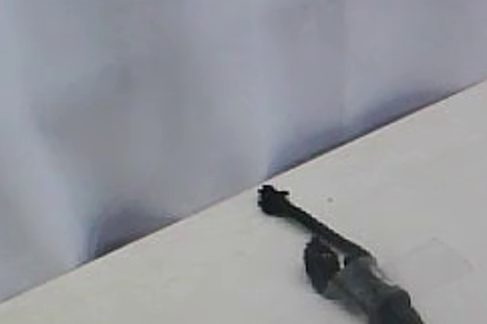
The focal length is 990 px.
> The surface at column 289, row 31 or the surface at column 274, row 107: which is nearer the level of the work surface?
the surface at column 274, row 107
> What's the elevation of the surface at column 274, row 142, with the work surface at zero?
around 2.3cm
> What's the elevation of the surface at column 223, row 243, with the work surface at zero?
around 0.0cm
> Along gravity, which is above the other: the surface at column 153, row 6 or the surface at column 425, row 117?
the surface at column 153, row 6
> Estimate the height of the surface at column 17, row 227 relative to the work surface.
around 4.9cm
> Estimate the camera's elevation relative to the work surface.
around 41.7cm
